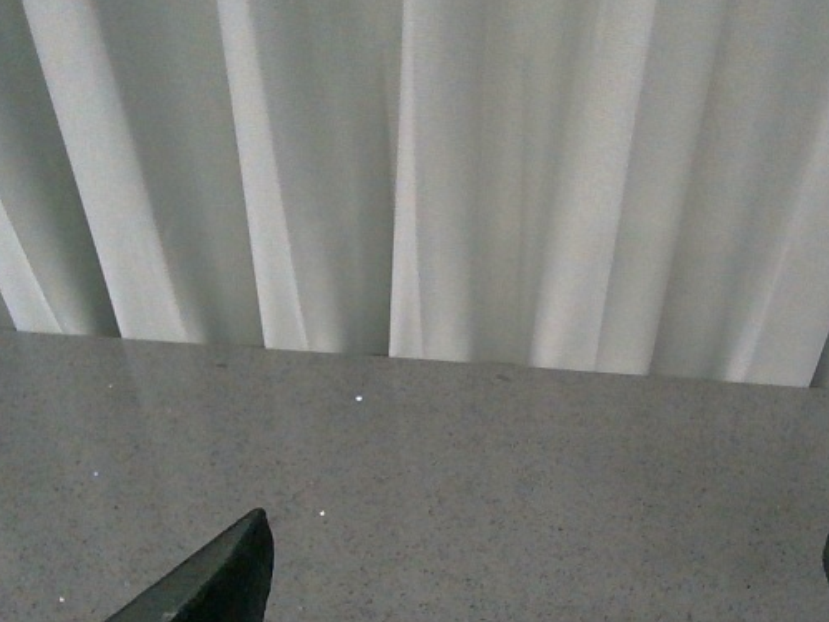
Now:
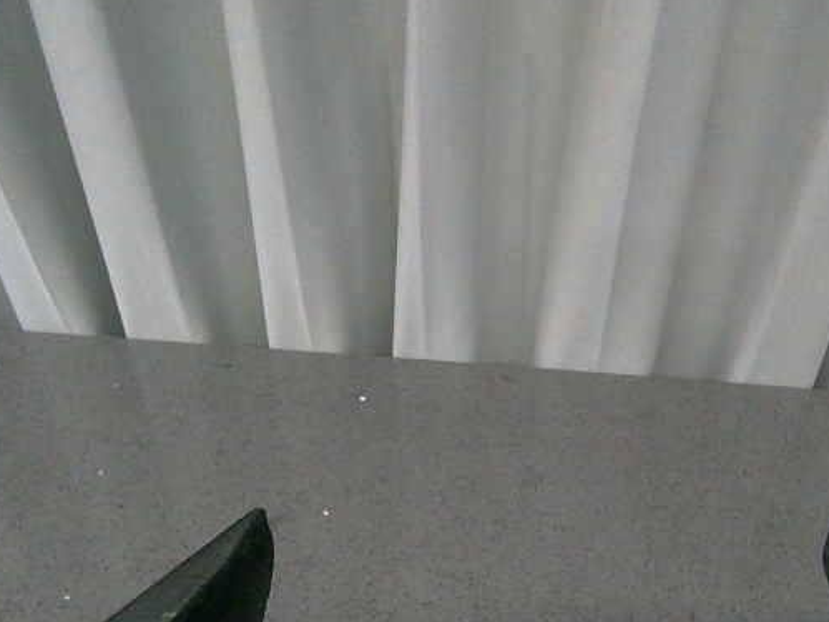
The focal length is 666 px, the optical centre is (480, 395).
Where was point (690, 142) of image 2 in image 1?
[686, 140]
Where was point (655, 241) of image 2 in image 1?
[652, 240]
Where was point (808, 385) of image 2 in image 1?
[805, 383]
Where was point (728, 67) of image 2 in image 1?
[724, 65]
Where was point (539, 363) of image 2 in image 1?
[535, 362]
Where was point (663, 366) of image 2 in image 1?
[660, 365]
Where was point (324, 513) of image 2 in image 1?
[321, 513]
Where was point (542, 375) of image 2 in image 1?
[539, 374]
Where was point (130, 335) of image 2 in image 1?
[125, 335]
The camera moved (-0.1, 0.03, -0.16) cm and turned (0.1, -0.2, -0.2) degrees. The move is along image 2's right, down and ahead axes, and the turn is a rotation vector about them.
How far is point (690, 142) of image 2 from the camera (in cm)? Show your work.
In image 1: (686, 140)
Lens distortion: small
Corrected for the turn = (686, 140) rotated by (-0.1, 0.2, 0.2) degrees = (689, 142)
Disparity in x = 689 - 690 = -1 px, too small to triangulate
Depth ≈ 54.9 cm
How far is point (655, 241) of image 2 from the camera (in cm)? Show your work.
In image 1: (652, 240)
Lens distortion: small
Corrected for the turn = (652, 240) rotated by (-0.1, 0.2, 0.2) degrees = (655, 242)
Disparity in y = 242 - 241 = 1 px, too small to triangulate
Depth ≈ 59.8 cm
